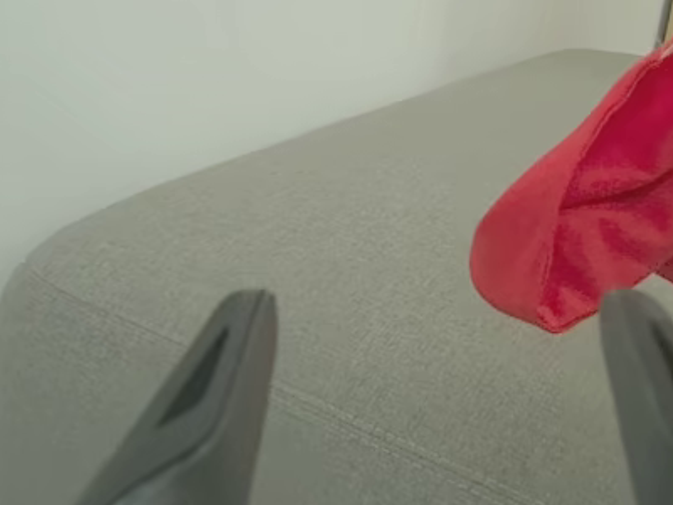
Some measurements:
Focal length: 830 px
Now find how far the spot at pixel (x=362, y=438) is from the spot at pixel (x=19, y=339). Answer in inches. The spot at pixel (x=362, y=438) lies at a distance from the spot at pixel (x=19, y=339) of about 9.4 inches.
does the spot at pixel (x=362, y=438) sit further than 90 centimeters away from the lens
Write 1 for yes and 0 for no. 0
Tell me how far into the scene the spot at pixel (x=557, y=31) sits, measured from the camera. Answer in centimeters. From the viewpoint of this photo, the spot at pixel (x=557, y=31) is 127.2 centimeters away.
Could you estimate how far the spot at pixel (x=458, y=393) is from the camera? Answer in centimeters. The spot at pixel (x=458, y=393) has a depth from the camera of 43.0 centimeters.
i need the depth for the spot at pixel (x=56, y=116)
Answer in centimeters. In camera coordinates, the spot at pixel (x=56, y=116) has a depth of 63.3 centimeters.
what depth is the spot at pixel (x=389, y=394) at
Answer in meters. The spot at pixel (x=389, y=394) sits 0.436 meters from the camera.
